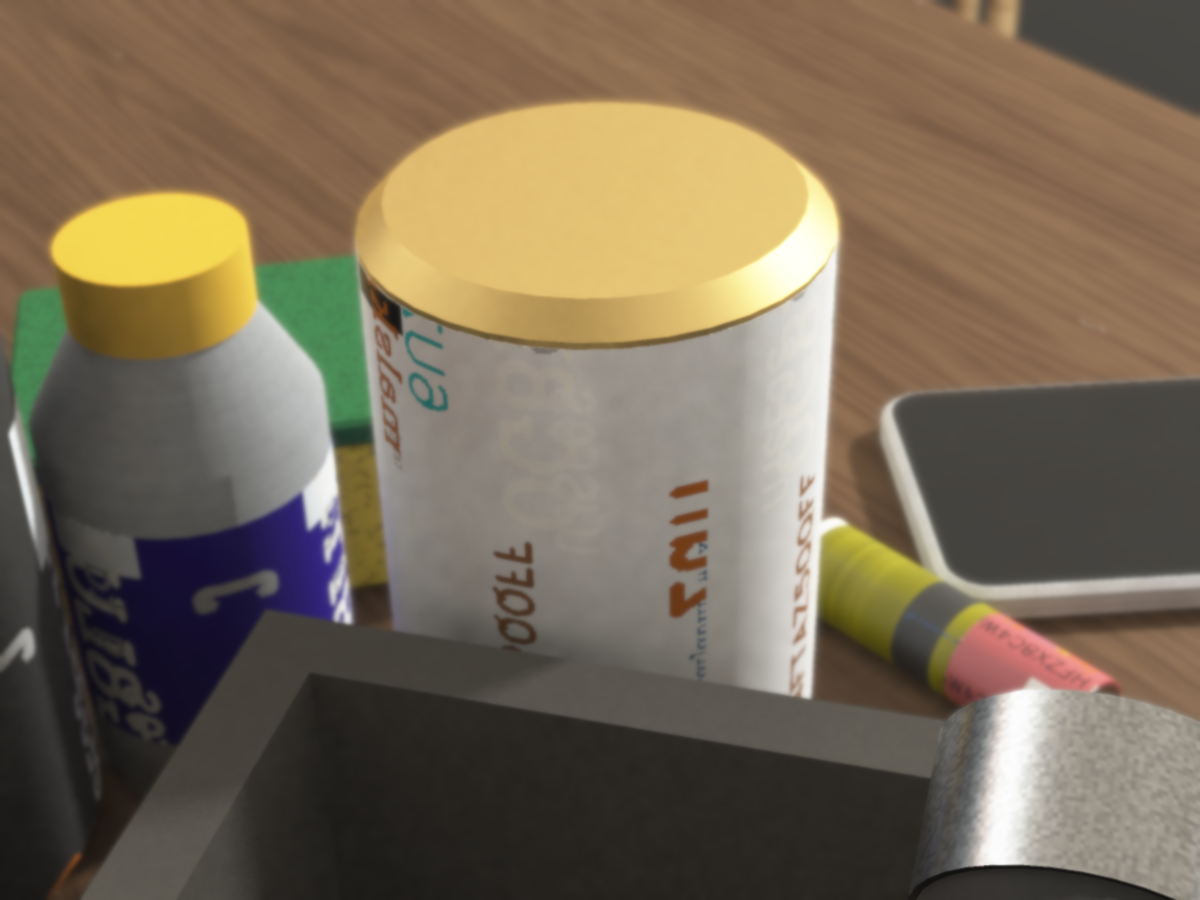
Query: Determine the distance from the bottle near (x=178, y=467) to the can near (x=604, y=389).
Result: 0.087 metres
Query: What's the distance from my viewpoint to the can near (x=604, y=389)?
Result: 0.242 metres
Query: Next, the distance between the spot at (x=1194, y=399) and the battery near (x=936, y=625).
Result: 0.111 metres
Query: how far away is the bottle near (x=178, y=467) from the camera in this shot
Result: 0.298 metres
